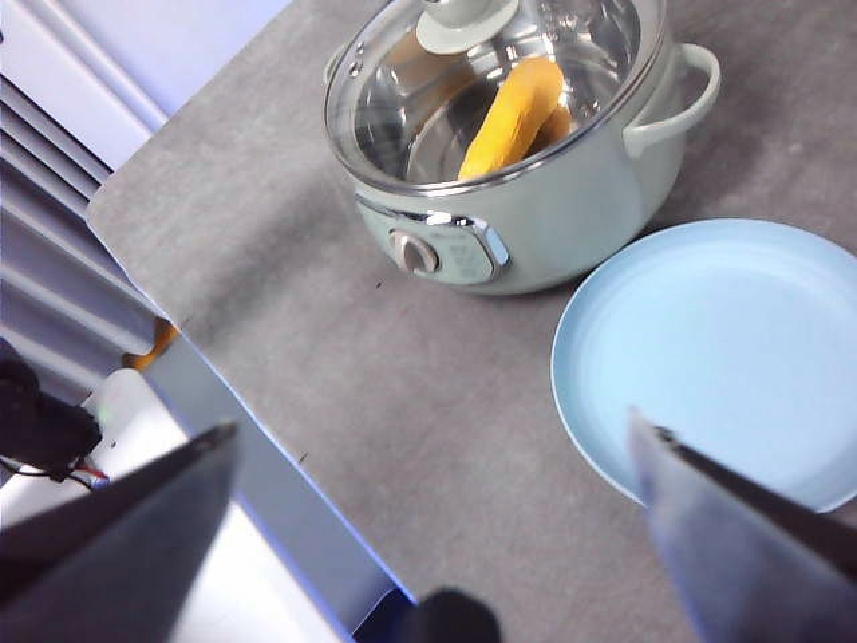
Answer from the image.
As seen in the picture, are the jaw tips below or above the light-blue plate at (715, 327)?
below
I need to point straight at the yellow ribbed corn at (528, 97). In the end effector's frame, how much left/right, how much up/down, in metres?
right 0.07 m; up 0.06 m
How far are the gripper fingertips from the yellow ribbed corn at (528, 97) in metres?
0.37 m
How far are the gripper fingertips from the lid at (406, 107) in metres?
0.41 m
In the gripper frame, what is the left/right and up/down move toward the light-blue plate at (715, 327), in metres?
right 0.18 m; down 0.07 m
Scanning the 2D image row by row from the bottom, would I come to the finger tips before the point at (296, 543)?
no
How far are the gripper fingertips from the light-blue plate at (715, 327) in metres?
0.31 m
